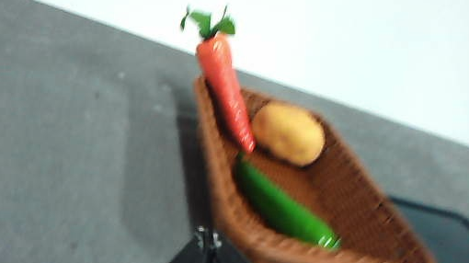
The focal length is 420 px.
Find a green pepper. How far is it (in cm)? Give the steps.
Position in the image: (282, 213)
Opposite edges: (269, 224), (290, 197)
Apparent size = sqrt((290 - 269)^2 + (224 - 197)^2) = 34 px
True size: about 3.2 cm
Depth = focal length * true size / apparent size = 420 * 3.2 / 34 = 39.5 cm
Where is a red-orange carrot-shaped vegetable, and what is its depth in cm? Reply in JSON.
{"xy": [213, 52], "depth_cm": 47.5}
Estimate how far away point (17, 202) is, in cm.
31.1
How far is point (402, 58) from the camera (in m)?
0.869
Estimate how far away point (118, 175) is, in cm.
38.6
